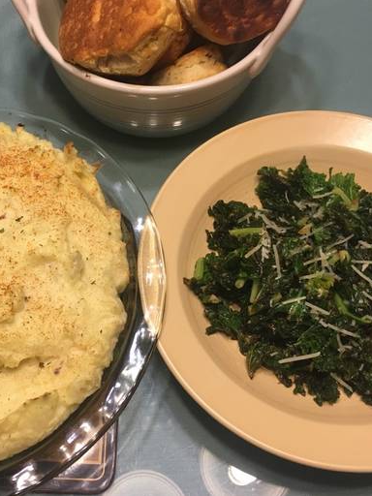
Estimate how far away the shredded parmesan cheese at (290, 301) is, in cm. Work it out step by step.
Edge pixels: (278, 305), (306, 297)
Real size ≈ 2.1 cm
Apparent size = √((306 - 278)² + (305 - 297)²) = 29 px
Focal length ≈ 630 px
Depth = focal length × real size / apparent size = 630 × 2.1 / 29 = 45.6 cm
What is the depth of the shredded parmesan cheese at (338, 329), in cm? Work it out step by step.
Edge pixels: (318, 321), (359, 338)
Real size ≈ 3.1 cm
Apparent size = √((359 - 318)² + (338 - 321)²) = 44 px
Depth = focal length × real size / apparent size = 630 × 3.1 / 44 = 44.4 cm
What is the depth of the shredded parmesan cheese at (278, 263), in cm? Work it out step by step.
Edge pixels: (274, 244), (279, 278)
Real size ≈ 2.5 cm
Apparent size = √((279 - 274)² + (278 - 244)²) = 34 px
Depth = focal length × real size / apparent size = 630 × 2.5 / 34 = 46.3 cm
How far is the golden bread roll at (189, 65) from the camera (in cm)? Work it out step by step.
Edge pixels: (151, 83), (221, 54)
Real size ≈ 5.8 cm
Apparent size = √((221 - 151)² + (83 - 54)²) = 76 px
Depth = focal length × real size / apparent size = 630 × 5.8 / 76 = 48.1 cm
